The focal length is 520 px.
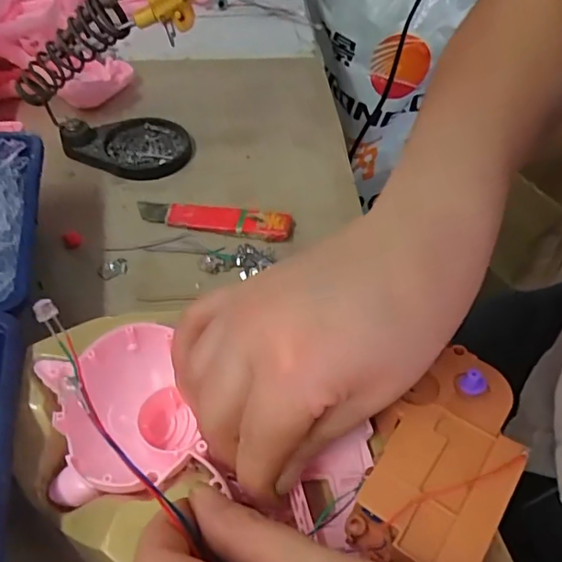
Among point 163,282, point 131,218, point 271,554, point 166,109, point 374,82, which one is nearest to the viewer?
point 271,554

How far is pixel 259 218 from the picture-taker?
1.147ft

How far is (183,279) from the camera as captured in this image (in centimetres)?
32.1

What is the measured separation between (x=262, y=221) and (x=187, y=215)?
53mm

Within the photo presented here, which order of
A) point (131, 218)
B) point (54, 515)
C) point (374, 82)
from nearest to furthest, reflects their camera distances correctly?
1. point (54, 515)
2. point (131, 218)
3. point (374, 82)

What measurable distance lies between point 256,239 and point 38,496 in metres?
0.199

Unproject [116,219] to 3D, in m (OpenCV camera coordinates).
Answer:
(-0.114, -0.042, 0.360)

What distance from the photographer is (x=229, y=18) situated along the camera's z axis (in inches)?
22.34

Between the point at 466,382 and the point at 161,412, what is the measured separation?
0.134 metres

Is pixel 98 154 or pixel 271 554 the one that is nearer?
pixel 271 554

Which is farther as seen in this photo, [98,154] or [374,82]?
[374,82]

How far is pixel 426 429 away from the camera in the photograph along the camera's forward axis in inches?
7.78

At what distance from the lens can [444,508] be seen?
17.3 cm

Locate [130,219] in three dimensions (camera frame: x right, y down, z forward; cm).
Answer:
(-10.4, -4.2, 36.0)

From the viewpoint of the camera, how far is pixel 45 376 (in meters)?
0.216

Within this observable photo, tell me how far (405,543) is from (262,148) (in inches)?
12.74

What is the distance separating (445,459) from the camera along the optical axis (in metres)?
0.189

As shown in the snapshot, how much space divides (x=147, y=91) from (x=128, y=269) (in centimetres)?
20.6

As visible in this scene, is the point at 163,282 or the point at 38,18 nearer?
the point at 163,282

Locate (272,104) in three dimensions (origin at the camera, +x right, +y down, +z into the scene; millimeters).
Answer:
(-7, -152, 459)

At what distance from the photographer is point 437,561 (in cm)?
16.0

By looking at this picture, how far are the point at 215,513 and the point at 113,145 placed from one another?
0.323 meters

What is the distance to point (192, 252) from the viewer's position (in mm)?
339
